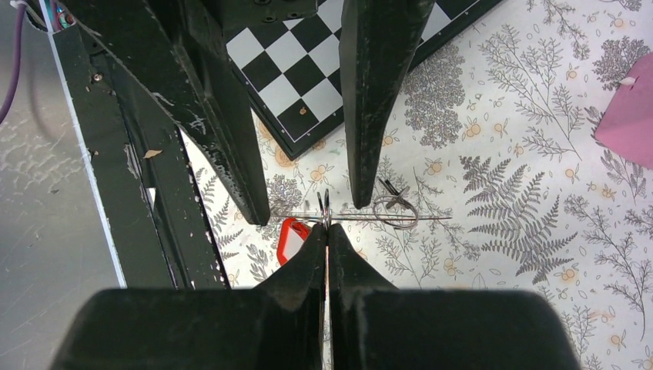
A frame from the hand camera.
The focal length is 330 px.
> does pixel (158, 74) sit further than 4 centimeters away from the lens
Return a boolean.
true
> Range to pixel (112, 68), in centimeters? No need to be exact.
42
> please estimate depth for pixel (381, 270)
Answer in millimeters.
371
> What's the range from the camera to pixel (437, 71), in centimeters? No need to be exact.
37
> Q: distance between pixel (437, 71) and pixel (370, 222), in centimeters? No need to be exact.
19
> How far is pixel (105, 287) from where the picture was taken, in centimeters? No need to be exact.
41
